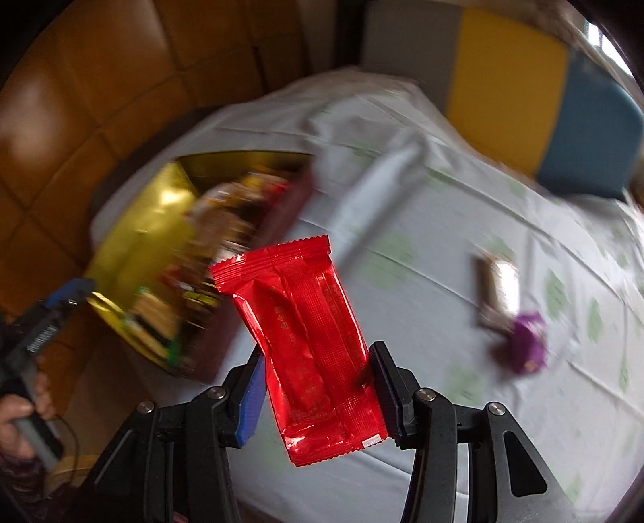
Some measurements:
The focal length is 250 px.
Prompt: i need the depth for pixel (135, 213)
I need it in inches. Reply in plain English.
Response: Pixel (135, 213) lies at roughly 12 inches from the camera.

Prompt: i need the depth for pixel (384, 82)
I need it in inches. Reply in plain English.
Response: Pixel (384, 82) lies at roughly 22 inches from the camera.

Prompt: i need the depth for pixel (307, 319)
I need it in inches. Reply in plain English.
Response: Pixel (307, 319) lies at roughly 4 inches from the camera.

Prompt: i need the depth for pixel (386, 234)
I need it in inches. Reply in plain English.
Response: Pixel (386, 234) lies at roughly 10 inches from the camera.

